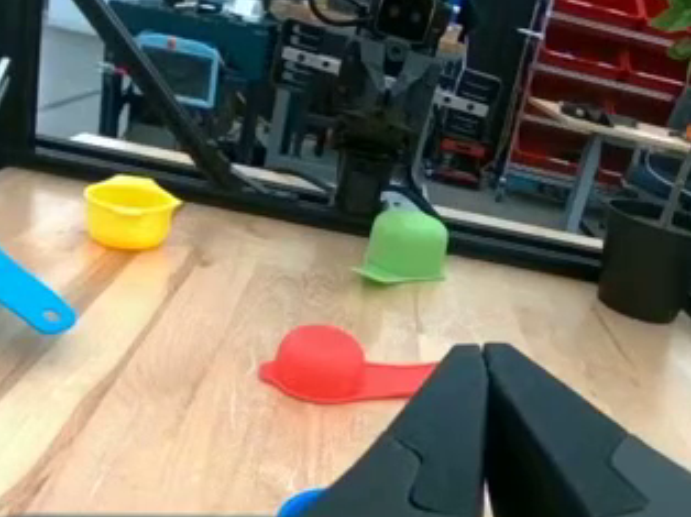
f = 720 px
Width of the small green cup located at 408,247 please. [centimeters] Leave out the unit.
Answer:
7
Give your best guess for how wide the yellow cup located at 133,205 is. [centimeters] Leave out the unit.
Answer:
6
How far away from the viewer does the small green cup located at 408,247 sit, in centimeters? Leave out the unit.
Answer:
65
